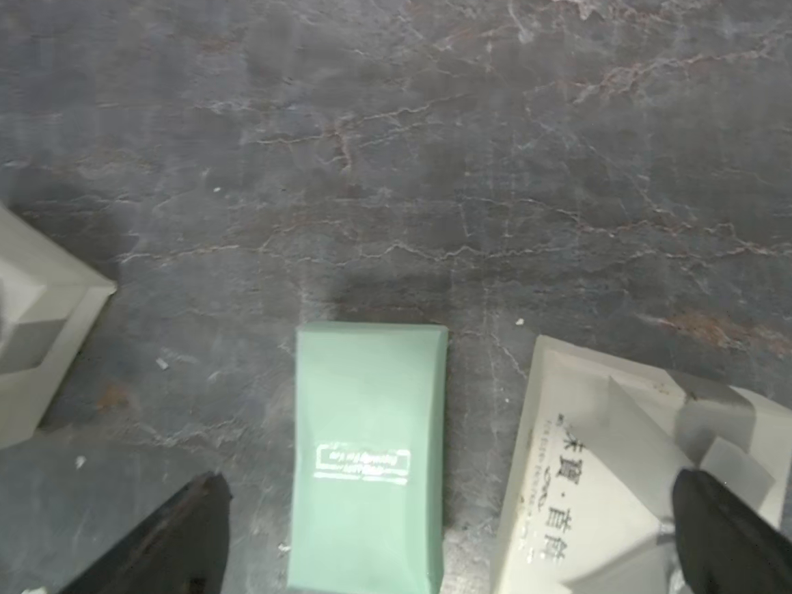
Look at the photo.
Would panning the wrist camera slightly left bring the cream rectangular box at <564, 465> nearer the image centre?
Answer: No
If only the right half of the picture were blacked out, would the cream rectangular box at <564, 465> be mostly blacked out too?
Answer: Yes
